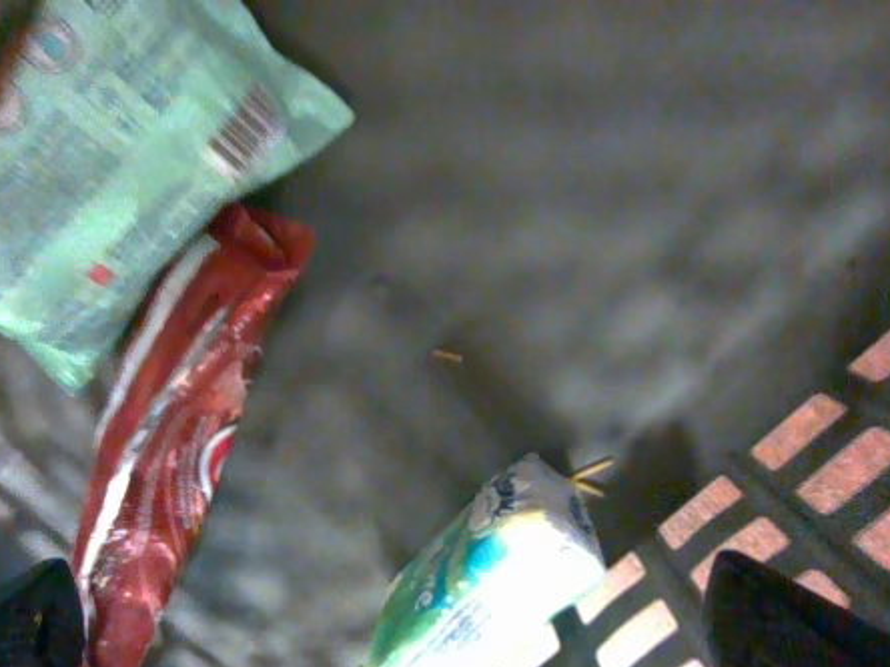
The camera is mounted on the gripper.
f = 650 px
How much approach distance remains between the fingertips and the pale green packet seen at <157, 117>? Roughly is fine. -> Around 11 centimeters forward.
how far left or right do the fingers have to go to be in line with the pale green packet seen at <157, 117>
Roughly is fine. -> Roughly 6 centimeters to the left for the pale green packet seen at <157, 117>.
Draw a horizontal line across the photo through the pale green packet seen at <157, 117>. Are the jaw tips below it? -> Yes.
